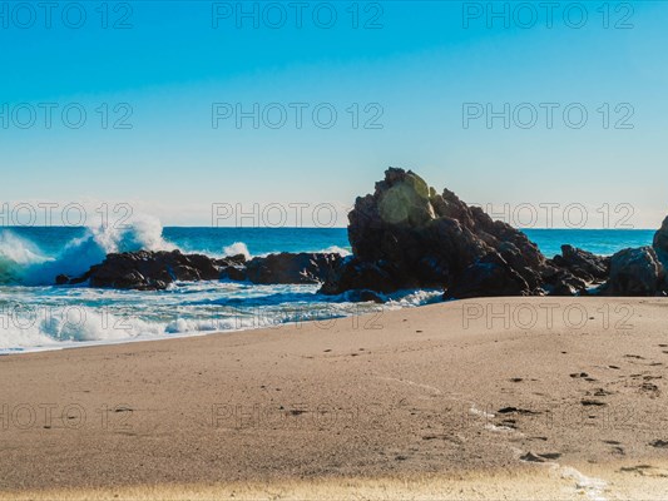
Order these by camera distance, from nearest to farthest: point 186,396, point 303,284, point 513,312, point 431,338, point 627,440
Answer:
point 627,440, point 186,396, point 431,338, point 513,312, point 303,284

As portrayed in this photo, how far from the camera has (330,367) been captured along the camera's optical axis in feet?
32.3

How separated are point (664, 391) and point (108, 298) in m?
21.5

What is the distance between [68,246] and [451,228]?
27344 mm

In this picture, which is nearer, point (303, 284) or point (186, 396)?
point (186, 396)

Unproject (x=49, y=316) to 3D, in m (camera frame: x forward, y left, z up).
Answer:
(16.23, 7.05, -1.63)

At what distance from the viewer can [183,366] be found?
10.2 metres

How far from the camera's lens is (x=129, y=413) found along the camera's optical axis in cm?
728

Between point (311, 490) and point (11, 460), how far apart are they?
285 centimetres

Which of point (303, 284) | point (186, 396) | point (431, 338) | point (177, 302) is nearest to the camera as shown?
point (186, 396)

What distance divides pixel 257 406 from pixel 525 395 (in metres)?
3.19

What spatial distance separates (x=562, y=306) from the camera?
1812 cm

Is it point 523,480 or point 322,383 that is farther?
point 322,383

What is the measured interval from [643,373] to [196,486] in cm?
655

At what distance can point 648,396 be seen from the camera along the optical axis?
7664mm

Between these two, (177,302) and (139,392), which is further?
(177,302)

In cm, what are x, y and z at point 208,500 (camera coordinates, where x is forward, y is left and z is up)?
(483, 92, -185)

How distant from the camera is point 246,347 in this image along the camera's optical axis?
40.3 feet

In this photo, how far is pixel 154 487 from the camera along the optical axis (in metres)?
5.09

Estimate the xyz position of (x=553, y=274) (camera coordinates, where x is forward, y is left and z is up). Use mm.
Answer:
(27647, -9266, -1034)

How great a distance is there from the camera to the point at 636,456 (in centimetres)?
568

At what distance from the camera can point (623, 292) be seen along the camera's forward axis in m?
23.0

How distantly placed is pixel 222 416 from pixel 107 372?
3.54m
